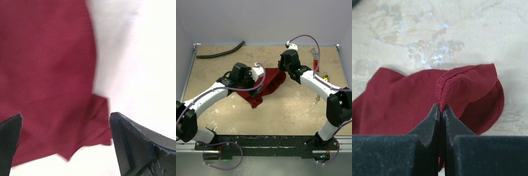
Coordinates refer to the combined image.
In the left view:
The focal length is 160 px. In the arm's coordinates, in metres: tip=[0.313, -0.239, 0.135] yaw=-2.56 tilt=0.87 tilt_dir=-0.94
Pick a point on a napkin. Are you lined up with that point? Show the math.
Napkin: pixel (36, 73)
Where the gripper would land, going straight down: (75, 107)
Gap right in the image ≈ -0.063 m
Gap up in the image ≈ 0.055 m
Image right, in the arm's axes = (cos(yaw), sin(yaw)) = (cos(-2.56), sin(-2.56)) = (-0.836, -0.549)
Image up, in the arm's axes = (-sin(yaw), cos(yaw)) = (0.549, -0.836)
Move = gap right · image right + gap up · image up = -0.063 · (-0.836, -0.549) + 0.055 · (0.549, -0.836) = (0.083, -0.011) m
New position = tip + move = (0.313, -0.239) + (0.083, -0.011) = (0.396, -0.250) m
Length of the move = √(0.083² + (-0.011)²) = 0.084 m
Lined up (within 0.02 m)? 0.084 ≥ 0.02, so no
